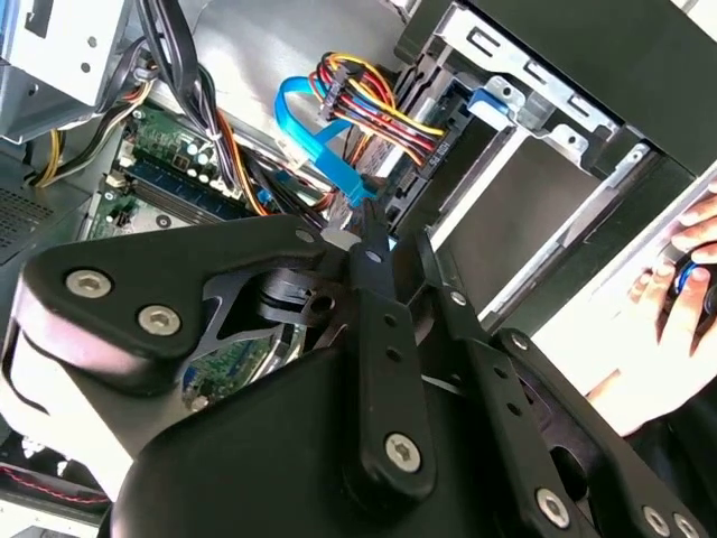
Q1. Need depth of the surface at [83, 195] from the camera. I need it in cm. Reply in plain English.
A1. Maybe 35.0 centimeters.

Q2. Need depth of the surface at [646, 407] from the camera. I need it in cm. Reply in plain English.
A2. Maybe 47.3 centimeters.

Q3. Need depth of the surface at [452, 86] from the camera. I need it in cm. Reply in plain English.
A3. Maybe 18.5 centimeters.

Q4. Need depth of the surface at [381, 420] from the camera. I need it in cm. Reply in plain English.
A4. Maybe 7.0 centimeters.

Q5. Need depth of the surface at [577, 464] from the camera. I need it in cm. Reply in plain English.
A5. Maybe 9.9 centimeters.

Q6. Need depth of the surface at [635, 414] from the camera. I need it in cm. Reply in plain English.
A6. Maybe 49.6 centimeters.

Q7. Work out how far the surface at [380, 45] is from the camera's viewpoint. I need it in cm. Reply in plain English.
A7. About 30.6 centimeters from the camera.

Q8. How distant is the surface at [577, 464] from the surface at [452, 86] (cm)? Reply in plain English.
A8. About 14.7 centimeters apart.

